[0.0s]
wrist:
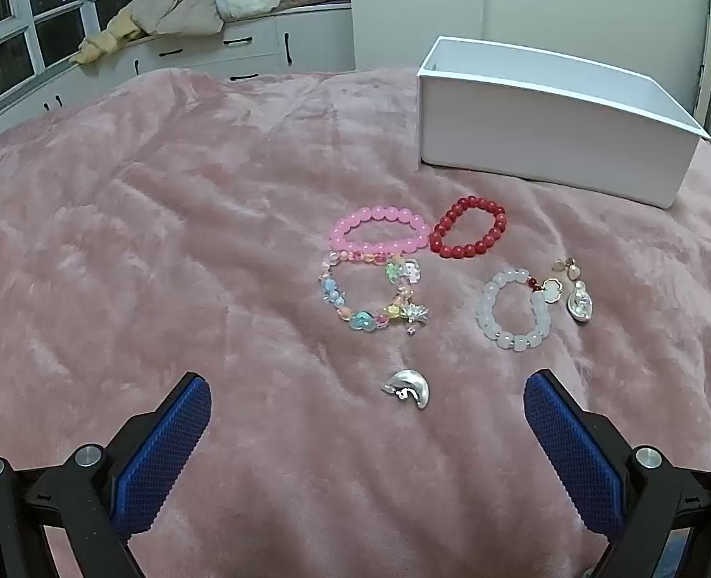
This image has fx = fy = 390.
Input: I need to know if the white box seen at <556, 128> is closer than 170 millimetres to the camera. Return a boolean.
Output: False
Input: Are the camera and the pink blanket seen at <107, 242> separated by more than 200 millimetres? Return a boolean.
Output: True
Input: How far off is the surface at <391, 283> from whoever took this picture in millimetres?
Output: 278 millimetres.
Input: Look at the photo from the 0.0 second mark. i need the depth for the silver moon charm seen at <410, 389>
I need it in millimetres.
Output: 218 millimetres.
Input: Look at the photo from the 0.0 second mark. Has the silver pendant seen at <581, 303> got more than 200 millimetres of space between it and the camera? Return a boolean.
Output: True
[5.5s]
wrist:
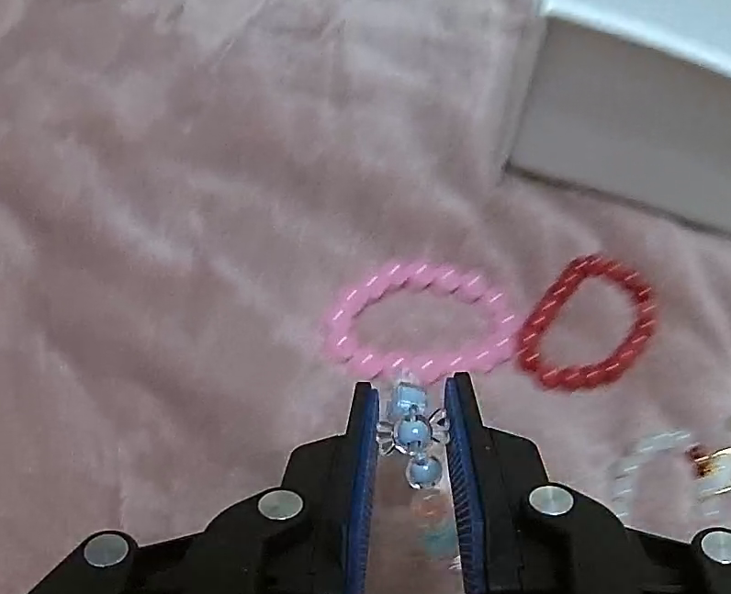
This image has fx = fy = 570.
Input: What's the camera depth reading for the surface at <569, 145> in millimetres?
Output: 259 millimetres.
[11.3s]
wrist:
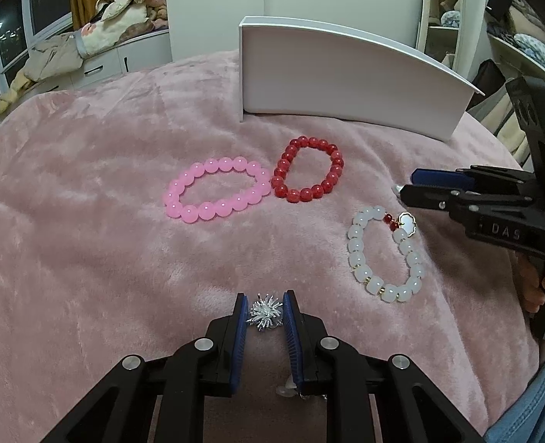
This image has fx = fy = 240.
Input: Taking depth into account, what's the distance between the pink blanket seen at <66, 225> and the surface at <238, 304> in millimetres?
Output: 152 millimetres.
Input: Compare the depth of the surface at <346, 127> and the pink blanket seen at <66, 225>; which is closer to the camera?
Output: The pink blanket seen at <66, 225>.
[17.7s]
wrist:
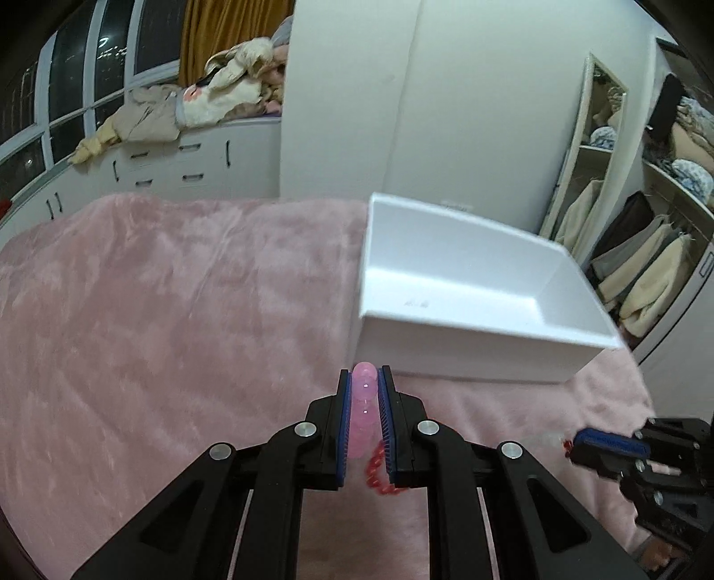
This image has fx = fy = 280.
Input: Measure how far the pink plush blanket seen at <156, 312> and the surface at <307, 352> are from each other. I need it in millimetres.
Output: 184 millimetres.
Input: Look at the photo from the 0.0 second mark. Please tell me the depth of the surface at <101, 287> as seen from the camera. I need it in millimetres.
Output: 270 millimetres.
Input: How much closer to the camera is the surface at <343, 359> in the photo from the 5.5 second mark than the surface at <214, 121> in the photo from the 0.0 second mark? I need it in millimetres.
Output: 237 millimetres.
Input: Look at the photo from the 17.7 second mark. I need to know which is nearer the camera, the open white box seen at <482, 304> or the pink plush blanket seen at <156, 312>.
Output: The pink plush blanket.
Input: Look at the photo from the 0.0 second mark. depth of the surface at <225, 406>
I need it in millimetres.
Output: 213 millimetres.
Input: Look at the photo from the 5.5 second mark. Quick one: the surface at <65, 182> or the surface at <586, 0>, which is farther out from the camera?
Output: The surface at <586, 0>.
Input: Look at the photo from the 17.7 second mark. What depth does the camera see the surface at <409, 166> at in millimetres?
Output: 993 millimetres.
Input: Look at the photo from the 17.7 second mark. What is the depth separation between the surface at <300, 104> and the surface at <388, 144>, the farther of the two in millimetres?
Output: 129 millimetres.
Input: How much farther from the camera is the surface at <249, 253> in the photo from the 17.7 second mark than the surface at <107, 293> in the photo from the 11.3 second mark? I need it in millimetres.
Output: 234 millimetres.
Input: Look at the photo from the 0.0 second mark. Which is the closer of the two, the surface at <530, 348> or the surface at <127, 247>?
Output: The surface at <530, 348>.
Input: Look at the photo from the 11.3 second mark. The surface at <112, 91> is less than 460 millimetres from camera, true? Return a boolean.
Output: True
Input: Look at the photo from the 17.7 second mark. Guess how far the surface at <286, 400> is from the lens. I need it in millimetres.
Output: 228 millimetres.
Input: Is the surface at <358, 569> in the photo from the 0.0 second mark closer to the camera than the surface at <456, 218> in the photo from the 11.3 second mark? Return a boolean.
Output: False
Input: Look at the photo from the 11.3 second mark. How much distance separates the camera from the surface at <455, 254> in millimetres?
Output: 146 millimetres.
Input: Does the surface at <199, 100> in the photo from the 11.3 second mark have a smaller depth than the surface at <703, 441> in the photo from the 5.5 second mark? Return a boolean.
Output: False
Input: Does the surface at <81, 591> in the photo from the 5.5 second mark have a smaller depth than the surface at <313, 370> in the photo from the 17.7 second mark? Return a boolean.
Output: True
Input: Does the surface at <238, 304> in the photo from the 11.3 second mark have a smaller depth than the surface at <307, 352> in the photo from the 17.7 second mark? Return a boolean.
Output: True
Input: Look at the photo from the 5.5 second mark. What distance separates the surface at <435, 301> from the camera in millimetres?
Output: 240 millimetres.
